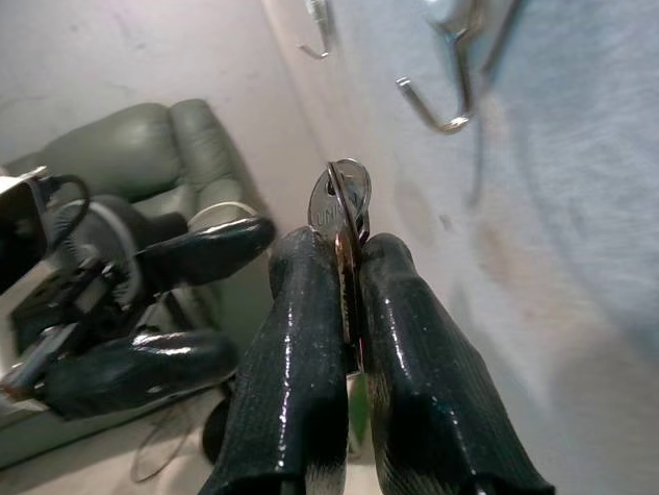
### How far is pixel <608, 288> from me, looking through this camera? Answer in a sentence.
The camera is separated from pixel <608, 288> by 3.7 inches.

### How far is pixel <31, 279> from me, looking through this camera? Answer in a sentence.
The camera is separated from pixel <31, 279> by 7.5 inches.

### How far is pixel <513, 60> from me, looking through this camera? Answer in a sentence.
The camera is separated from pixel <513, 60> by 3.6 inches.

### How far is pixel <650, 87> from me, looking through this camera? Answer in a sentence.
The camera is separated from pixel <650, 87> by 2.7 inches.

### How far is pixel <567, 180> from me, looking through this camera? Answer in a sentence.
The camera is separated from pixel <567, 180> by 3.7 inches.

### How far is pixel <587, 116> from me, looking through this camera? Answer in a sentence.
The camera is separated from pixel <587, 116> by 3.2 inches.

